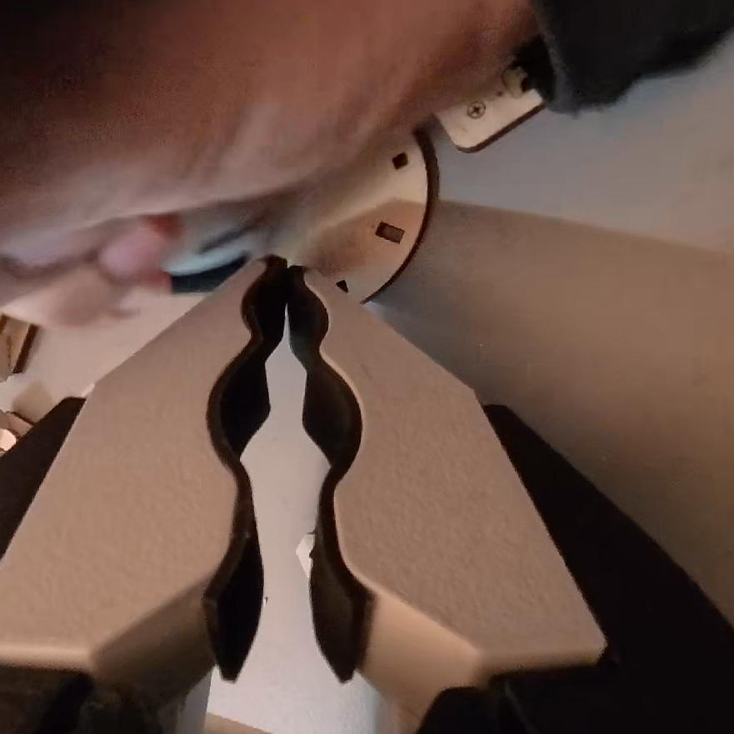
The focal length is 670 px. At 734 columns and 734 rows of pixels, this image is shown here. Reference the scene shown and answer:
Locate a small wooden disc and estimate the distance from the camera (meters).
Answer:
[374,224], 0.149 meters

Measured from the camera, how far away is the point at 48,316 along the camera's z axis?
11.1cm

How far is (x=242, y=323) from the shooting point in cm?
11.1

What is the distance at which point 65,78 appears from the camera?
0.069m

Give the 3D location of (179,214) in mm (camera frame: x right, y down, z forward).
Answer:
(-34, -27, 113)

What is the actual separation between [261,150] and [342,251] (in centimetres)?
6.5

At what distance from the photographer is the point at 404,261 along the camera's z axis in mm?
145

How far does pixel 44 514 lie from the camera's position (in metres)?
0.076

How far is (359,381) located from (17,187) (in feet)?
0.176

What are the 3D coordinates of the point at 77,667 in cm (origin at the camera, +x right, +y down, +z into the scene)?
(-2.8, 2.8, 6.2)

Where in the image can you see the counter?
(712,587)

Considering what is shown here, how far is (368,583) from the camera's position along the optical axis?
72 mm

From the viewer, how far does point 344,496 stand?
8.2 centimetres

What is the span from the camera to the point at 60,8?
0.223 ft
